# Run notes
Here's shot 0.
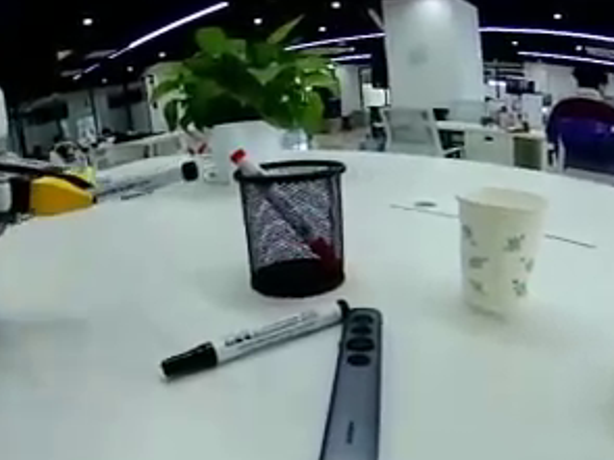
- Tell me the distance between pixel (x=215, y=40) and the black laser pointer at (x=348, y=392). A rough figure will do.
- 77 cm
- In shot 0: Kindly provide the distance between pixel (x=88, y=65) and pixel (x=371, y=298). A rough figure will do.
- 663 cm
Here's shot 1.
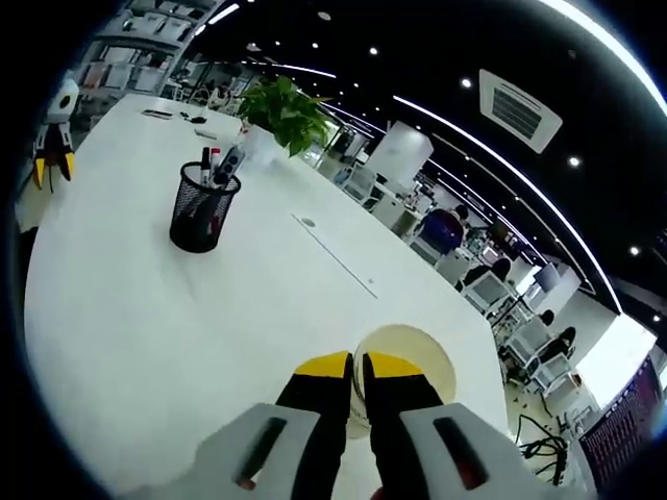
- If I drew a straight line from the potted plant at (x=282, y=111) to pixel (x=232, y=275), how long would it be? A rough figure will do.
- 55 cm
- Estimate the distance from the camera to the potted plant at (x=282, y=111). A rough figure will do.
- 55 cm
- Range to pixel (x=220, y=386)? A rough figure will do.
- 14 cm
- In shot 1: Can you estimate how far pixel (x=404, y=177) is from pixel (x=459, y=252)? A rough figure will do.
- 278 cm
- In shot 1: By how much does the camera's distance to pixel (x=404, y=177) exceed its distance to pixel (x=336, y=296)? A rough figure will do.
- 440 cm
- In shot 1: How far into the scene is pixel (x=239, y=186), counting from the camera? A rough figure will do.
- 25 cm
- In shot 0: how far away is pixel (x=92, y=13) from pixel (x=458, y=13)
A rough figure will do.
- 460 cm
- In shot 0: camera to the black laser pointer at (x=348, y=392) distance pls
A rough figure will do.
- 20 cm
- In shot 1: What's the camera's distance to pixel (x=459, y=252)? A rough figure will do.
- 263 cm
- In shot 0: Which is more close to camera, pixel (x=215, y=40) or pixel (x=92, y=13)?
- pixel (x=215, y=40)
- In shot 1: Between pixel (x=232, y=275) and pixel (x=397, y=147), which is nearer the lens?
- pixel (x=232, y=275)
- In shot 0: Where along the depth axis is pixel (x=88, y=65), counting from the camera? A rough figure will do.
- 558 cm
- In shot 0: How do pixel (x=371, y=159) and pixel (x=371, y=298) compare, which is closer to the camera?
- pixel (x=371, y=298)
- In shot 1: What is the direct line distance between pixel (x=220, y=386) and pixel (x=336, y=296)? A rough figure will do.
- 25 cm
